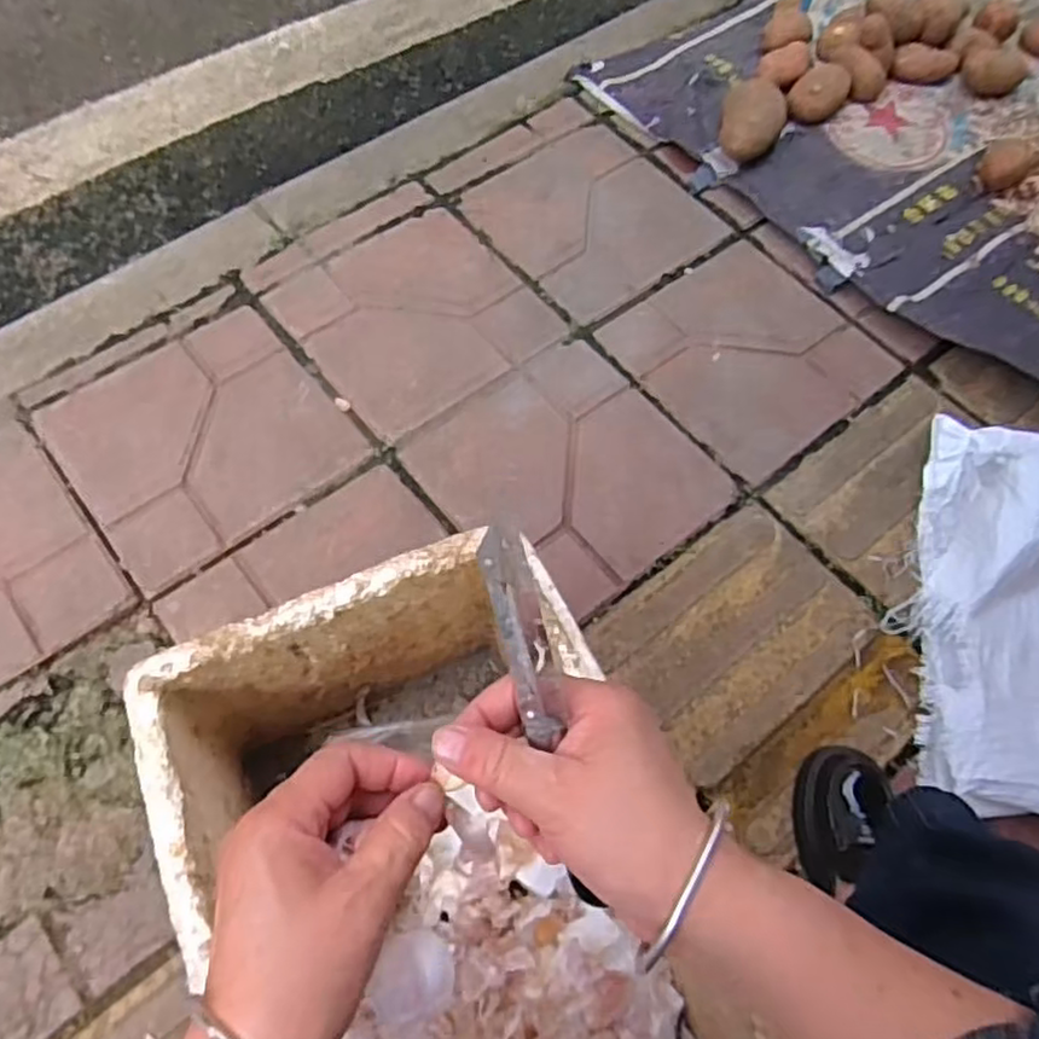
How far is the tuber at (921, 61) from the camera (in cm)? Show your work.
Edges: (893, 59), (958, 68)
Actual size ≈ 10.5 cm
Size in pixels = √((958 − 893)² + (68 − 59)²) = 66 px
Focal length ≈ 790 px
Distance = focal length × actual size / size in pixels = 790 × 10.5 / 66 = 125.7 cm
